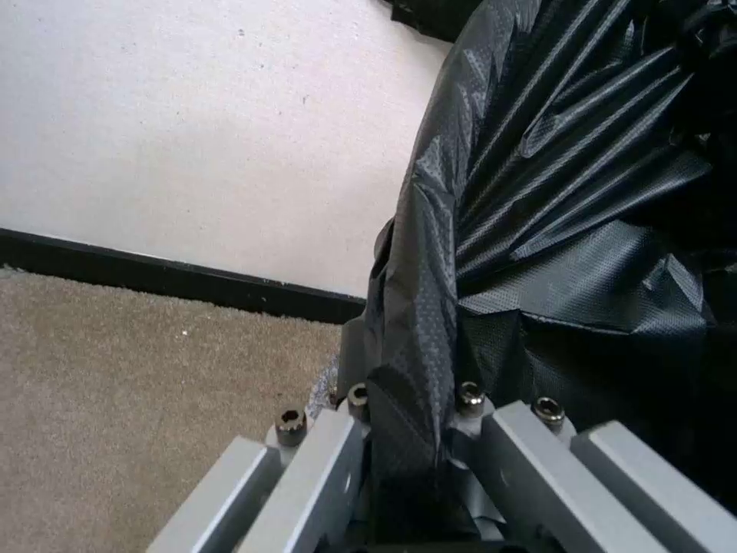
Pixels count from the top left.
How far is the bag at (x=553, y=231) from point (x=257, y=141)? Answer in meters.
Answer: About 0.384 m
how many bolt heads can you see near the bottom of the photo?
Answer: there are four bolt heads in view.
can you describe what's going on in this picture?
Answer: a gripper with grey metal fingers is at the bottom, with part of a crinkly black plastic bag between its fingers. the bag fills much of the right side, while a pale flat surface with a dark edge and some beige carpet are on the left.
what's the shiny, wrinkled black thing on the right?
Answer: it looks like a black plastic bag, probably a trash bag.
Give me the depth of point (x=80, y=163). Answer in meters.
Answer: About 0.446 m
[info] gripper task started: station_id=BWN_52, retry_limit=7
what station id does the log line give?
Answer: the station id is BWN_52.
